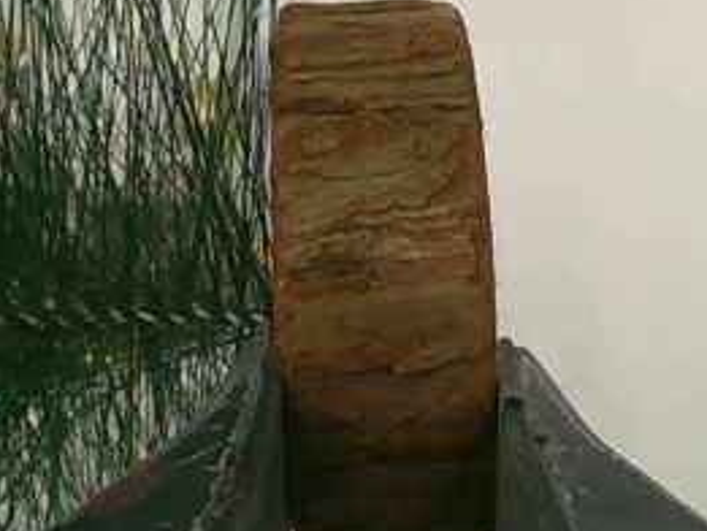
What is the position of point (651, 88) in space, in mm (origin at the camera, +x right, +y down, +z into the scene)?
(164, -98, 571)

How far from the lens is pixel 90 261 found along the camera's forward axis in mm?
163

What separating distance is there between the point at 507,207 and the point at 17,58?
1.340 feet

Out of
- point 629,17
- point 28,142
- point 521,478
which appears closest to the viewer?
point 521,478

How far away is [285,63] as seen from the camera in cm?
13.5

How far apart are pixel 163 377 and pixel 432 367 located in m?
0.057

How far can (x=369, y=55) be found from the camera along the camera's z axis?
0.136 meters

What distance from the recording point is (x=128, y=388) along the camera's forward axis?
167 millimetres

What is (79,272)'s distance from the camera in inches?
6.44

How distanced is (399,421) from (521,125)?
0.463m

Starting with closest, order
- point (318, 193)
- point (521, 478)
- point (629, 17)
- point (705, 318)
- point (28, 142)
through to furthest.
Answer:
point (521, 478) → point (318, 193) → point (28, 142) → point (705, 318) → point (629, 17)

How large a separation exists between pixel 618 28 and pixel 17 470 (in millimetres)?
503

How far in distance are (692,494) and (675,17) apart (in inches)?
11.06

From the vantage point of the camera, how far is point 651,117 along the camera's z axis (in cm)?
56.1

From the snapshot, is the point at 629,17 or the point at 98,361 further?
the point at 629,17

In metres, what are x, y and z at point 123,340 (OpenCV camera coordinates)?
(-0.035, 0.011, 0.166)

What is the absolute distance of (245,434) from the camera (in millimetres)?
109

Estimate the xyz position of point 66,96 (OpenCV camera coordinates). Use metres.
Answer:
(-0.042, -0.025, 0.159)

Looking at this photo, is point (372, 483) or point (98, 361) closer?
point (372, 483)

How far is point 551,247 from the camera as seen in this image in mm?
529

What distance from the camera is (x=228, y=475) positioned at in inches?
3.87

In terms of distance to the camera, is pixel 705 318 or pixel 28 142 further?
pixel 705 318

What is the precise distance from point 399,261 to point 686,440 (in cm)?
38.1
